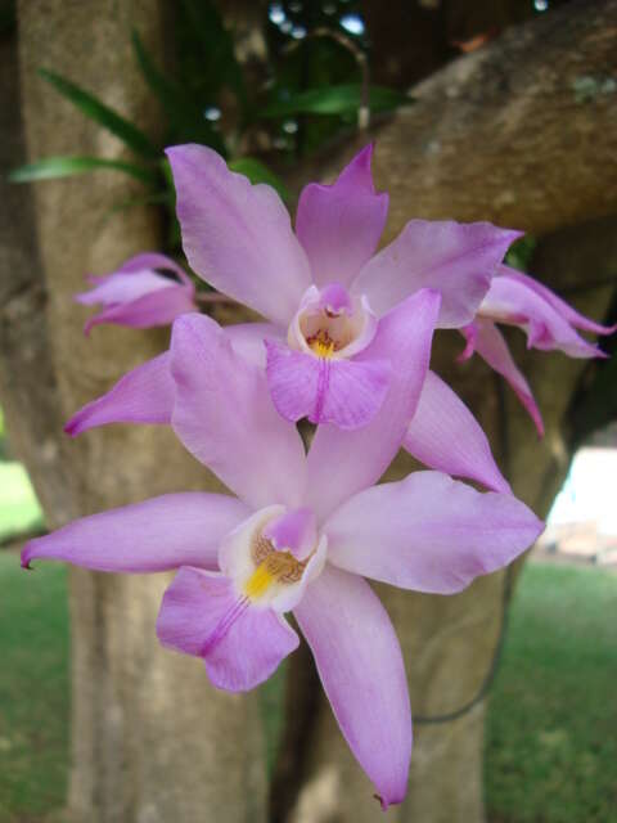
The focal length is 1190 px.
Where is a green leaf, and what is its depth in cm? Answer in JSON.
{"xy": [76, 169], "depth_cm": 49.4}
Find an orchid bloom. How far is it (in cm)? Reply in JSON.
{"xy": [300, 536], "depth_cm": 23.1}
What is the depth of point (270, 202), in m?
0.236
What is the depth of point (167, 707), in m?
0.705
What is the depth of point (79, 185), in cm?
60.1
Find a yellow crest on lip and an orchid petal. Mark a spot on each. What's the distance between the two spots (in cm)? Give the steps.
Yellow crest on lip: at (274, 574), depth ≈ 23.1 cm
Orchid petal: at (361, 677), depth ≈ 23.4 cm
Gap across the image ≈ 2.7 cm
Depth gap = 23.4 − 23.1 = 0.3 cm
Total distance = √(gap across the image² + depth gap²) = √(2.7² + 0.3²) = 2.7 cm
